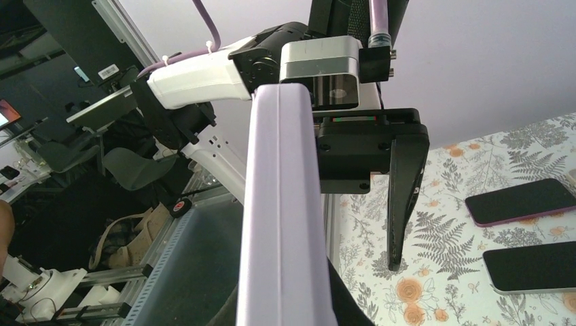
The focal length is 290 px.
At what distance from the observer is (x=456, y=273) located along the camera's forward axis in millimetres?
464

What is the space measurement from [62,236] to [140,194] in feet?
2.325

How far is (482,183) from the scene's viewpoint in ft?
1.869

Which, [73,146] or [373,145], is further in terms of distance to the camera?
[73,146]

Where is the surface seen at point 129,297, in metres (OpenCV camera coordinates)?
(-0.427, 0.353, 0.772)

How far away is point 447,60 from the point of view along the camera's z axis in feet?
2.079

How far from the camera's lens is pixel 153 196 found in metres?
1.879

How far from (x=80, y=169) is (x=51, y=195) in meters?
0.417

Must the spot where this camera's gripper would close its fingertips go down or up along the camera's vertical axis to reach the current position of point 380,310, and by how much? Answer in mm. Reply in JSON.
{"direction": "down", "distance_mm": 202}

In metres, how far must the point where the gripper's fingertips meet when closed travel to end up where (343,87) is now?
0.105

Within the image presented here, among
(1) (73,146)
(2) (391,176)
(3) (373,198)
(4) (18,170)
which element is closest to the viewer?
(2) (391,176)

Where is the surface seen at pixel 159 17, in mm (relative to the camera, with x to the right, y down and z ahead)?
(-300, -343, 672)

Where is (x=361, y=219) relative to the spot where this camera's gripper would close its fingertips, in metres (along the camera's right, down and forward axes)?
(0.156, 0.085, 0.545)

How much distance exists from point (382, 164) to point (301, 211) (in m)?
0.158

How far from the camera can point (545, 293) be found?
0.394m

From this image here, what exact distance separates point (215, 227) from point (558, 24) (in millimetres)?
914

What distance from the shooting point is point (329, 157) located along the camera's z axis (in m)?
0.214

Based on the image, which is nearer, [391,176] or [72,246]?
[391,176]

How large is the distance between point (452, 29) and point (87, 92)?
14.208 ft

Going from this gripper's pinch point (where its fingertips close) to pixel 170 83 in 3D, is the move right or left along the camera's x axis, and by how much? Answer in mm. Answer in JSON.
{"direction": "left", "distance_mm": 160}

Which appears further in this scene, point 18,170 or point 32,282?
point 18,170

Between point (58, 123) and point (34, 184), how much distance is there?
877 mm

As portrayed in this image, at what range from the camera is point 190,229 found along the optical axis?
35.49 inches

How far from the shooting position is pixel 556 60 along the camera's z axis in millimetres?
601

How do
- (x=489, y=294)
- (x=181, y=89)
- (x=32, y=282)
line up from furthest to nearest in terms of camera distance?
1. (x=32, y=282)
2. (x=489, y=294)
3. (x=181, y=89)

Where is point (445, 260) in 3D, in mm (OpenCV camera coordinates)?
(264, 160, 487)

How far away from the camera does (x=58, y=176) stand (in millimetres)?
2829
